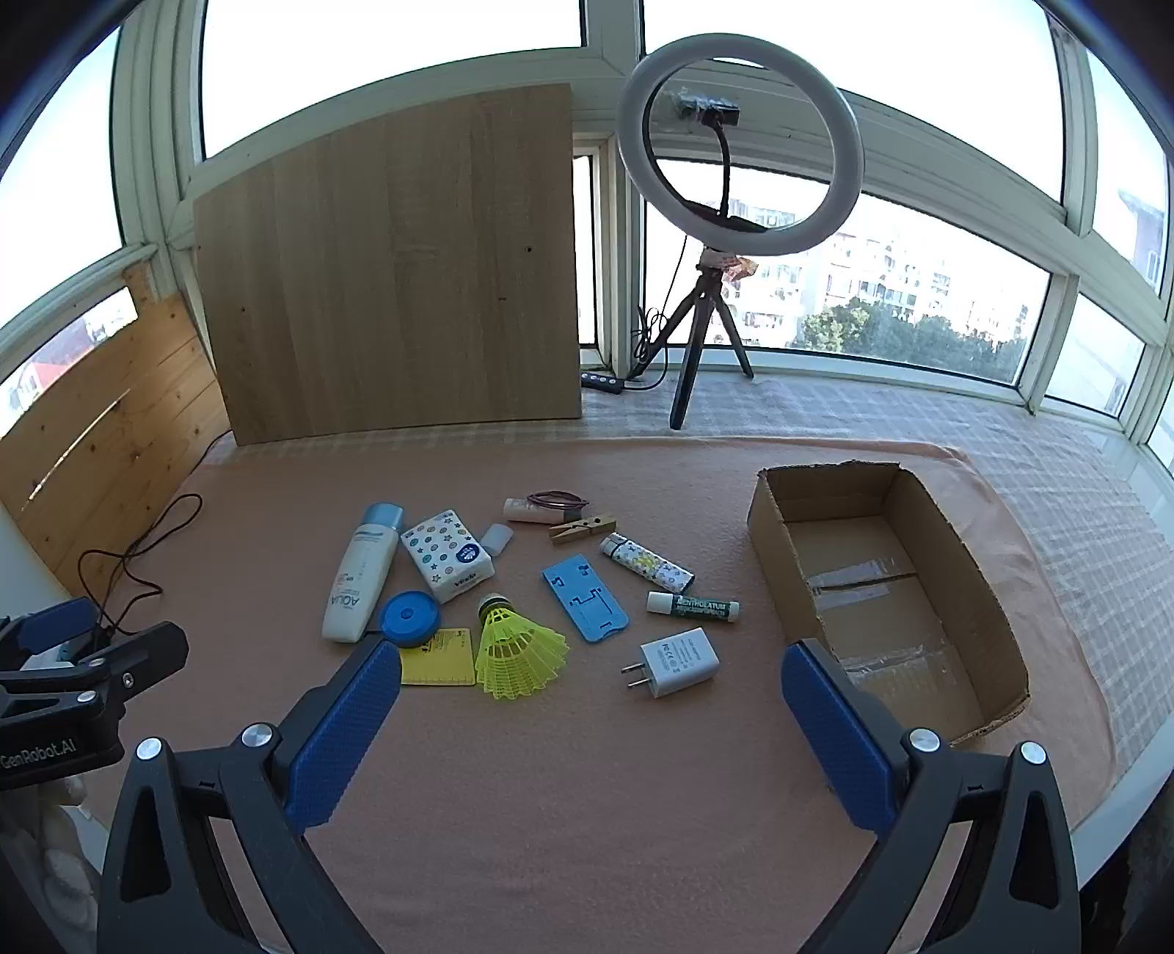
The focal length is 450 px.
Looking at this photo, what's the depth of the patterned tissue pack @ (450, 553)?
Approximately 35.4 cm
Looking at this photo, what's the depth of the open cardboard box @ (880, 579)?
Approximately 34.1 cm
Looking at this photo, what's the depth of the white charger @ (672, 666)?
Approximately 28.4 cm
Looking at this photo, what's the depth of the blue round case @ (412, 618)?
Approximately 32.6 cm
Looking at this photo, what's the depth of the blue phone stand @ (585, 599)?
Approximately 34.7 cm
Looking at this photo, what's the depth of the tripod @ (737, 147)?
Approximately 40.1 cm
